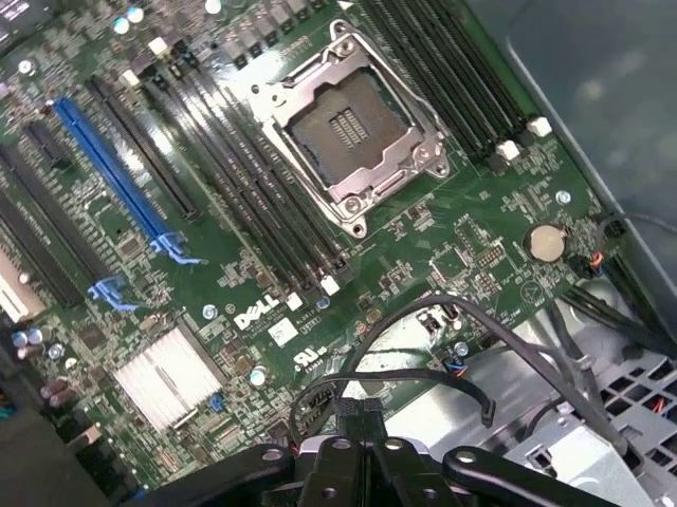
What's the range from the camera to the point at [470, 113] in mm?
224 mm
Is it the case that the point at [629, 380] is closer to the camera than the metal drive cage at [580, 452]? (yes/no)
No
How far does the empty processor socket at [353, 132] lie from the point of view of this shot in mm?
226 mm
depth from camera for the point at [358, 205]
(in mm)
222 mm
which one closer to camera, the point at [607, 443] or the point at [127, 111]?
The point at [607, 443]
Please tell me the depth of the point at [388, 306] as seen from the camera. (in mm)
232 mm
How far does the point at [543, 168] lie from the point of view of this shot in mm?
230 mm
